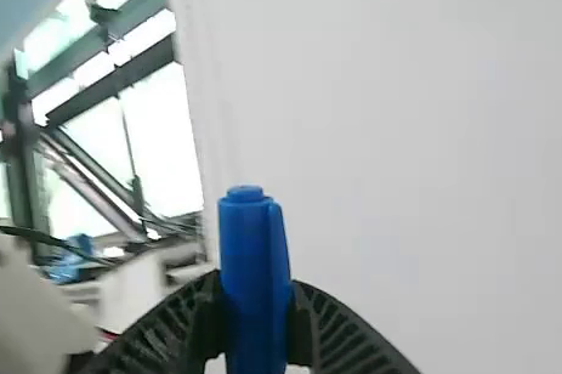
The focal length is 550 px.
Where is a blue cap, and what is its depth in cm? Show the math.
Position in the image: (254, 249)
Endpoints: (222, 287), (290, 282)
Size in the image = √((290 - 222)² + (287 - 282)²) = 68 px
Physical size ≈ 1.5 cm
Distance = focal length · physical size / size in the image = 550 · 1.5 / 68 = 12.1 cm
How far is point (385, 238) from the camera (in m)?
0.571
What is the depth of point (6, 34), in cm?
113.4
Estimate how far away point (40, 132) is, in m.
1.477
